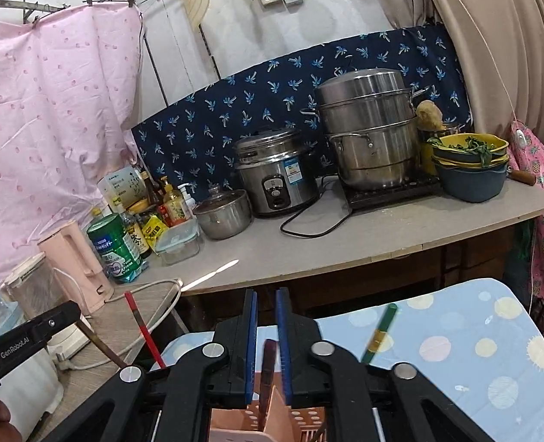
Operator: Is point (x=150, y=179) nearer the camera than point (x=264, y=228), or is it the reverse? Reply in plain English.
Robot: Comparing point (x=150, y=179) with point (x=264, y=228), the nearer to the camera is point (x=264, y=228).
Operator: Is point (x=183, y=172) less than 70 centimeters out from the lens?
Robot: no
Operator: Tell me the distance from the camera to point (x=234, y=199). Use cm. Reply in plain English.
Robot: The photo places point (x=234, y=199) at a depth of 82.7 centimeters.
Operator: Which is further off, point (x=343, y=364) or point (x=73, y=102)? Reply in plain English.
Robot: From the camera's viewpoint, the farther of point (x=343, y=364) and point (x=73, y=102) is point (x=73, y=102).
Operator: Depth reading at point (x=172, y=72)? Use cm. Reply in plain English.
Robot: Seen from the camera, point (x=172, y=72) lies at a depth of 105.1 centimeters.
